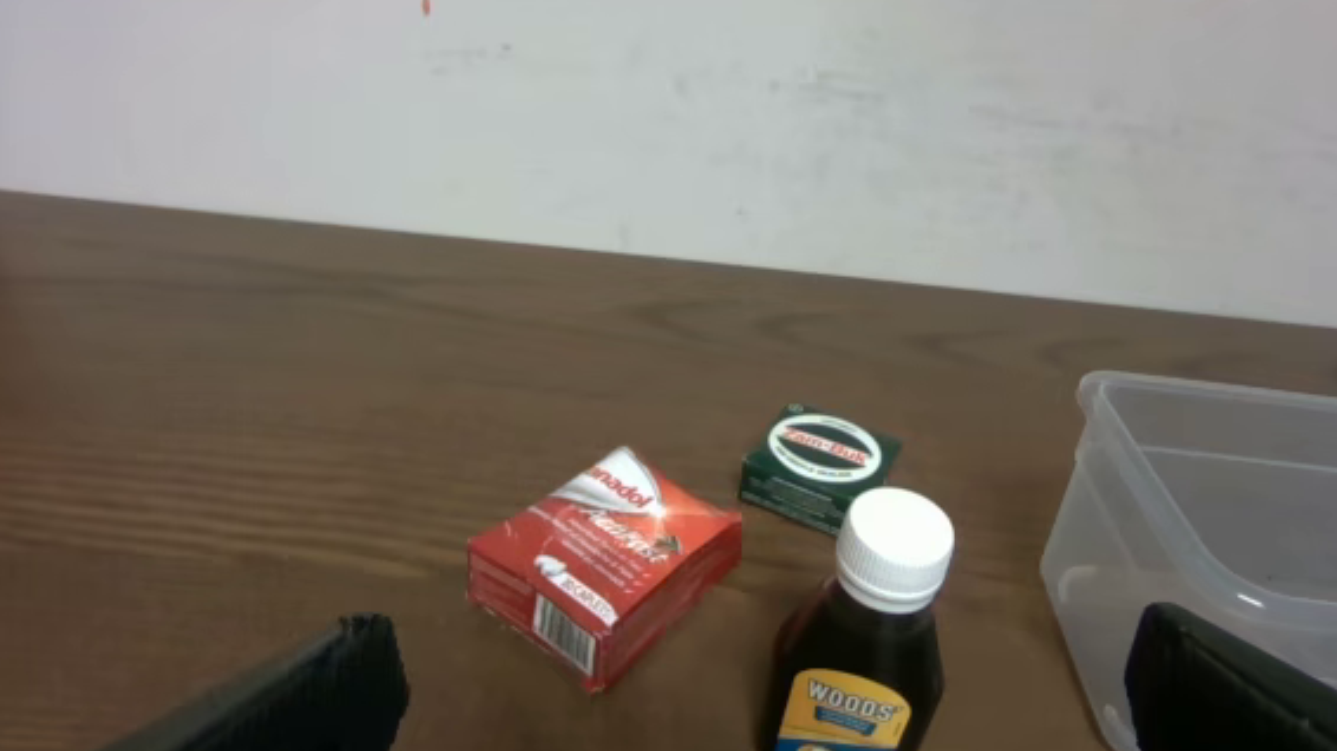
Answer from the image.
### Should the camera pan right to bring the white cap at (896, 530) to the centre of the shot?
yes

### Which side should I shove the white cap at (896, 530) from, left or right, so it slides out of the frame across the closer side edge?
left

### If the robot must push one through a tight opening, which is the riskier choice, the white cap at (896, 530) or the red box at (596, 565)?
the red box

